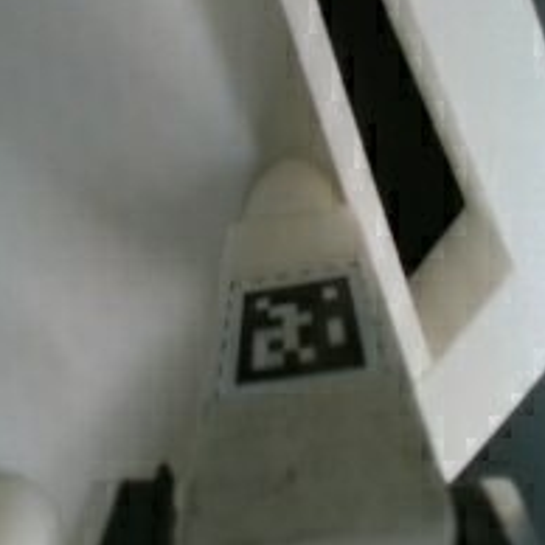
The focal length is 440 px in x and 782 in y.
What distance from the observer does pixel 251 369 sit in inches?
3.20

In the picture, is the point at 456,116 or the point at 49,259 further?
the point at 49,259

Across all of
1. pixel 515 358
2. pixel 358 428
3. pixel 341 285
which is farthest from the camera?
pixel 515 358

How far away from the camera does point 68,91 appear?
126 mm

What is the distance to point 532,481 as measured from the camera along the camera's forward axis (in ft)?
0.516

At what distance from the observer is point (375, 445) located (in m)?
0.067

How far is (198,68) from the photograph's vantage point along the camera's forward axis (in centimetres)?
12.5

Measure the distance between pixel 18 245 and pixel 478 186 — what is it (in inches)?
5.14

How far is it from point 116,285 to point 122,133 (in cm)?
2.7

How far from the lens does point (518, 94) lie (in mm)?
101

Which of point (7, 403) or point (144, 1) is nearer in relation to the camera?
point (144, 1)

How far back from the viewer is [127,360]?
144 mm

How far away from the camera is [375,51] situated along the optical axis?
4.94 inches

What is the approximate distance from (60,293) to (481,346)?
0.123 m

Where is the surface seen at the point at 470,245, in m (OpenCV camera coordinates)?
(0.053, -0.004, 0.120)

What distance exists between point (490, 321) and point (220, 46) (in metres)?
0.082

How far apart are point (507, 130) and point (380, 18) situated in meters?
0.038

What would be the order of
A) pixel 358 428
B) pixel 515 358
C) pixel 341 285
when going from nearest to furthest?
pixel 358 428 → pixel 341 285 → pixel 515 358

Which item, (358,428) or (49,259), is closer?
(358,428)

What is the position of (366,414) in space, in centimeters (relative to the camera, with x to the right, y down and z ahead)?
(1.5, 1.3, 7.1)

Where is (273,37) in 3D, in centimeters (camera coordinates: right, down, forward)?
(0.0, -3.7, 12.4)

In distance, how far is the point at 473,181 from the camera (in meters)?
0.108
